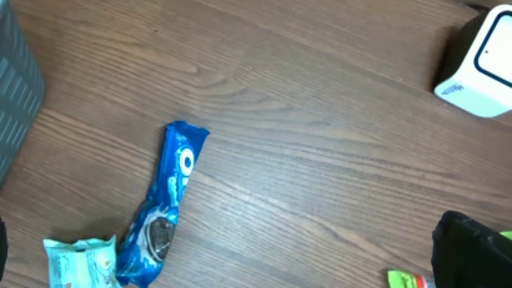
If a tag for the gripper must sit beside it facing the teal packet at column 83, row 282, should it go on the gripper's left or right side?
left
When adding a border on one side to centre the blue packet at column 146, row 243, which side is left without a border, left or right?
right
